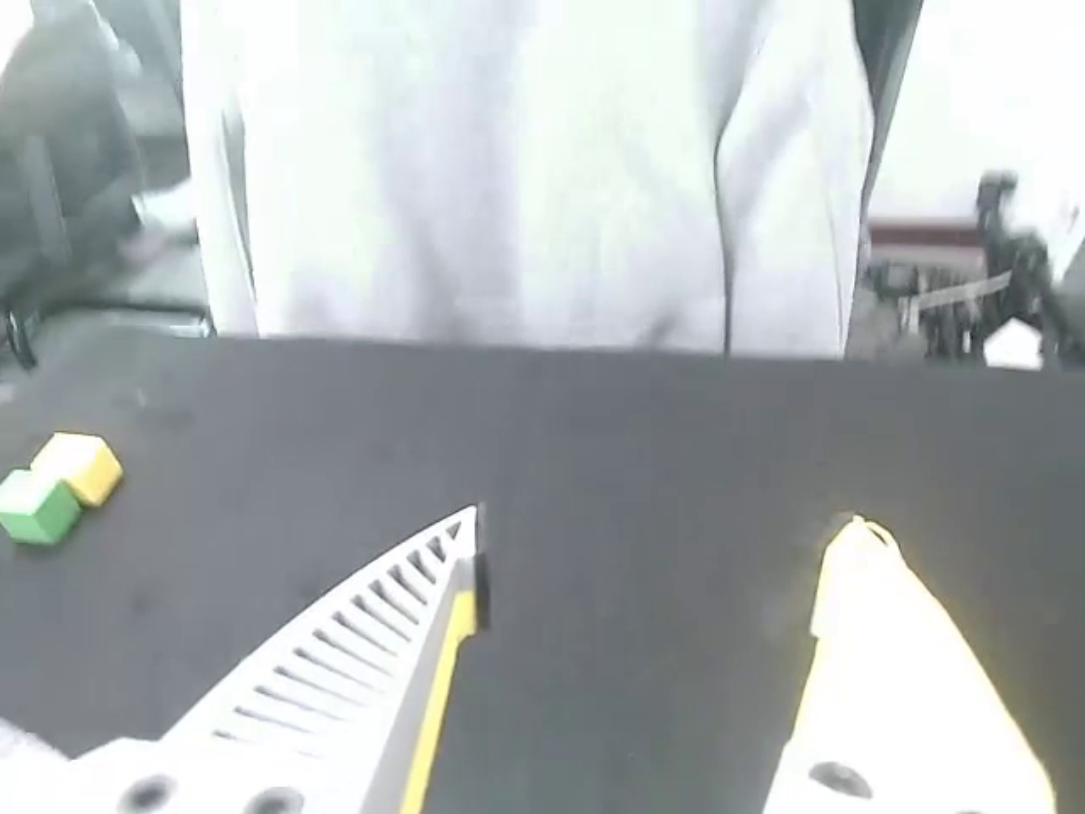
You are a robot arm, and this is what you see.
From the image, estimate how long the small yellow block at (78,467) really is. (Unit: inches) Around 2.1 inches.
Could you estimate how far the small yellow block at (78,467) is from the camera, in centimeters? Around 49.5 centimeters.
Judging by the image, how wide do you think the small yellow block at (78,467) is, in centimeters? Around 3.7 centimeters.
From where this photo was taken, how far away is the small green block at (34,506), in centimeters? Around 47.0 centimeters.
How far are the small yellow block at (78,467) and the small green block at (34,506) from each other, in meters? Around 0.035 meters.
